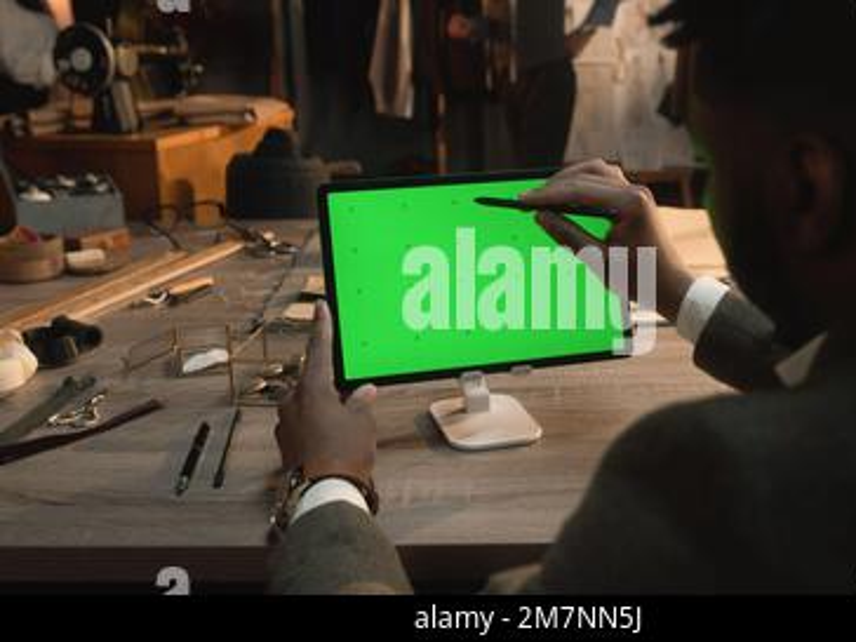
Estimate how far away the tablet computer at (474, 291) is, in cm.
112.7
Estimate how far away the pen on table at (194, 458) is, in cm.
109.5
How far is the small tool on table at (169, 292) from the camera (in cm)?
166.2
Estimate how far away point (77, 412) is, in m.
1.202
